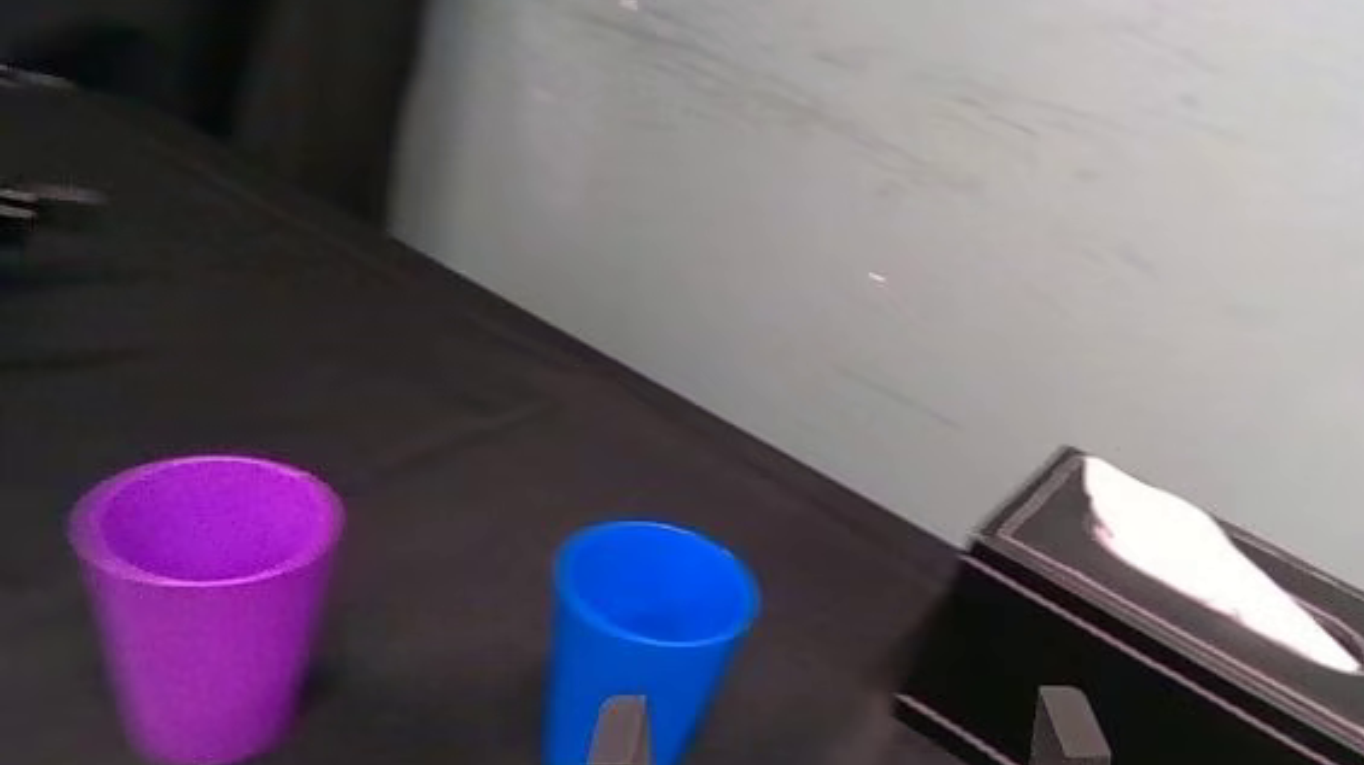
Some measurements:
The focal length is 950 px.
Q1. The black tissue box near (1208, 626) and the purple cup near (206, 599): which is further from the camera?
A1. The black tissue box.

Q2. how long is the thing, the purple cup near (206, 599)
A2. 95 millimeters.

